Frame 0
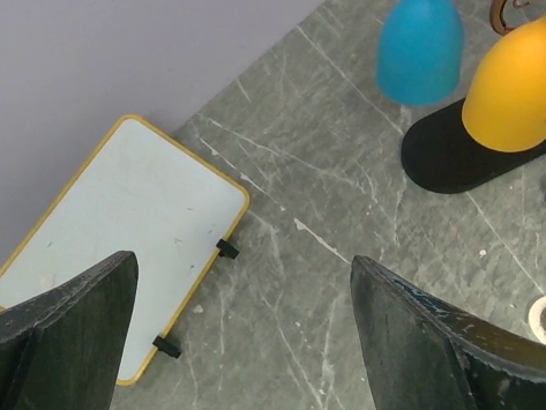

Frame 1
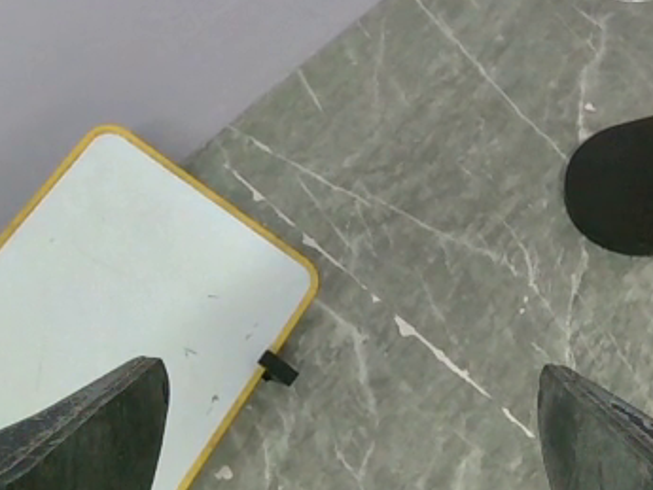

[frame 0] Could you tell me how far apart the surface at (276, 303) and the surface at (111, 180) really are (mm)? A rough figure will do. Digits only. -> 267
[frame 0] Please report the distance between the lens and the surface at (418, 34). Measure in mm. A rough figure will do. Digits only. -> 415
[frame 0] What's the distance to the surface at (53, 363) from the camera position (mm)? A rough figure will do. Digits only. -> 91
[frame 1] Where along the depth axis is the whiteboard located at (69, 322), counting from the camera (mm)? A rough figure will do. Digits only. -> 536
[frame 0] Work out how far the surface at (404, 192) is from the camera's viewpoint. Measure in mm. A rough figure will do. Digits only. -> 615
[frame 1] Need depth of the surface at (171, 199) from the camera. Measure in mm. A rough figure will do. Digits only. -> 578
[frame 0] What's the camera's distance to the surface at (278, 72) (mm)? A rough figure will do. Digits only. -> 770
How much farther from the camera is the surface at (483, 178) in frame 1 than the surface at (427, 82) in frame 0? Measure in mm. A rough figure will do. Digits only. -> 192
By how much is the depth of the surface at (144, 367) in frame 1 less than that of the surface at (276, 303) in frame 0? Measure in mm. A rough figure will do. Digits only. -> 437
